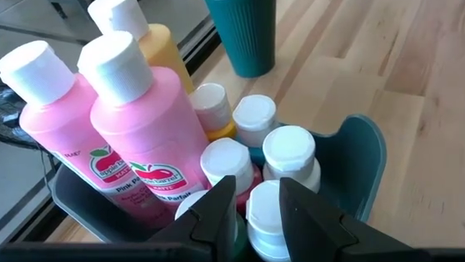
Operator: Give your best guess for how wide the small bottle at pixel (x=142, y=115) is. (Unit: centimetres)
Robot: 4.5
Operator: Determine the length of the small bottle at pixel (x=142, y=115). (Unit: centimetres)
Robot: 9.4
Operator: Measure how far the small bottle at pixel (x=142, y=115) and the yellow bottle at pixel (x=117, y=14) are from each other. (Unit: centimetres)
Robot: 6.8
